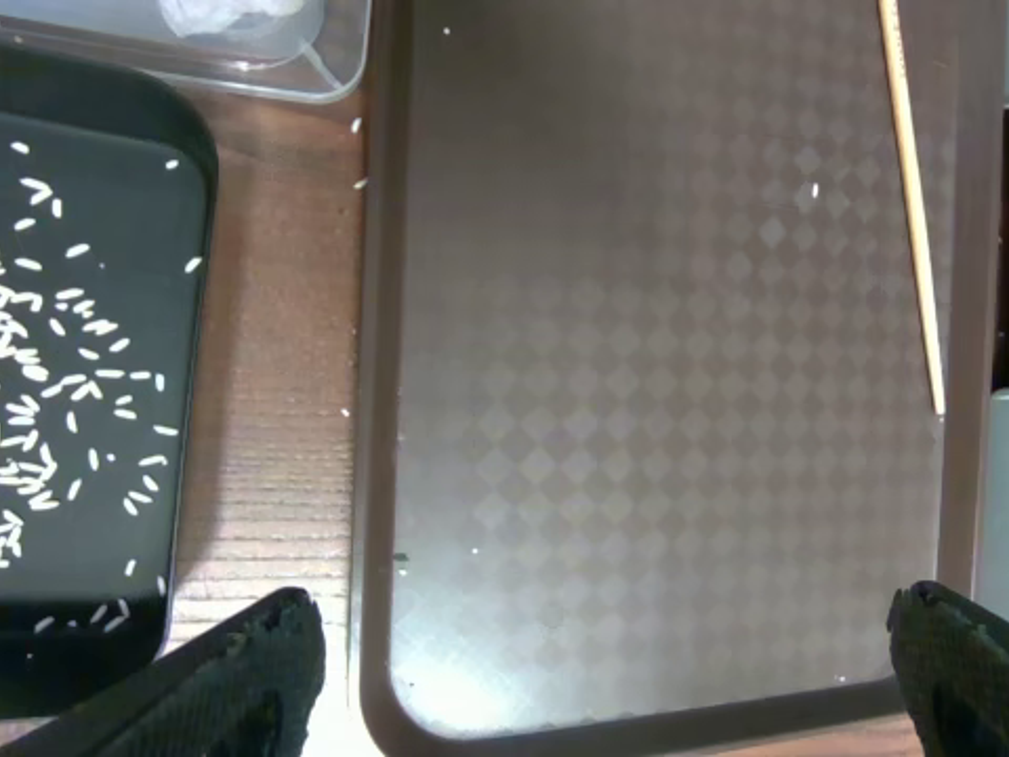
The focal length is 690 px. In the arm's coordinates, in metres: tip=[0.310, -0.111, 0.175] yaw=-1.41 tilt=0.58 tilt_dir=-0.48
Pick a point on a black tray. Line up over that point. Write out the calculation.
Black tray: at (114, 135)
Going straight down, the gripper lands at: (429, 464)
Gap right in the image ≈ -0.104 m
Gap up in the image ≈ 0.113 m
Image right, in the arm's axes = (cos(yaw), sin(yaw)) = (cos(-1.41), sin(-1.41)) = (0.160, -0.987)
Image up, in the arm's axes = (-sin(yaw), cos(yaw)) = (0.987, 0.160)
Move = gap right · image right + gap up · image up = -0.104 · (0.160, -0.987) + 0.113 · (0.987, 0.160) = (0.095, 0.121) m
Goal = tip + move = (0.310, -0.111) + (0.095, 0.121) = (0.405, 0.010) m
Distance to move = √(0.095² + 0.121²) = 0.154 m
Already lined up (within 0.02 m)? 0.154 ≥ 0.02, so no
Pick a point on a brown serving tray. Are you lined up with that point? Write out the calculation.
Brown serving tray: at (665, 463)
Going straight down, the gripper lands at: (429, 464)
Gap right in the image ≈ 0.101 m
Gap up in the image ≈ -0.003 m
Image right, in the arm's axes = (cos(yaw), sin(yaw)) = (cos(-1.41), sin(-1.41)) = (0.160, -0.987)
Image up, in the arm's axes = (-sin(yaw), cos(yaw)) = (0.987, 0.160)
Move = gap right · image right + gap up · image up = 0.101 · (0.160, -0.987) + (-0.003) · (0.987, 0.160) = (0.013, -0.100) m
Goal = tip + move = (0.310, -0.111) + (0.013, -0.100) = (0.323, -0.211) m
Distance to move = √(0.013² + (-0.100)²) = 0.101 m
Lined up (within 0.02 m)? 0.101 ≥ 0.02, so no
